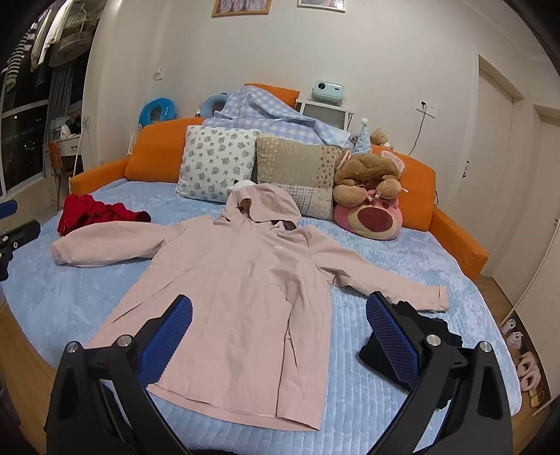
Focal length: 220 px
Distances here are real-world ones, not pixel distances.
I'm wondering how far the spot at (x=215, y=61) is from the spot at (x=127, y=126).
Answer: 836 millimetres
I'm wondering how far the spot at (x=173, y=293) is from the spot at (x=127, y=134).
Answer: 1580 millimetres
I'm wondering how far the spot at (x=215, y=392) is from the spot at (x=365, y=101).
Answer: 1517 millimetres
distance from camera to the spot at (x=127, y=126)?
Answer: 1235 millimetres
Estimate how far from the lens the spot at (x=215, y=392) is.
Answer: 261 millimetres
Need the farther of the spot at (x=173, y=293) and the spot at (x=365, y=101) from the camera.
Answer: the spot at (x=365, y=101)
Which of the spot at (x=215, y=61) and the spot at (x=156, y=400) is at the greater distance from the camera?
Answer: the spot at (x=215, y=61)
